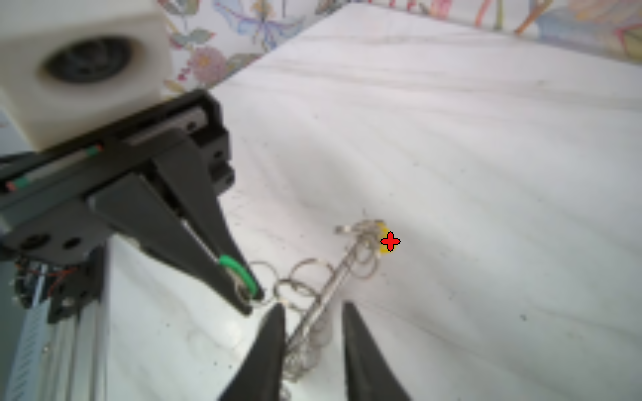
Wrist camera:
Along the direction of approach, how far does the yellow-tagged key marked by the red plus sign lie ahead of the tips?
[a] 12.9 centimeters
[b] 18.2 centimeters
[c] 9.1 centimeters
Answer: a
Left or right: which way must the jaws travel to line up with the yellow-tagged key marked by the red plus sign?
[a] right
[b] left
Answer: a
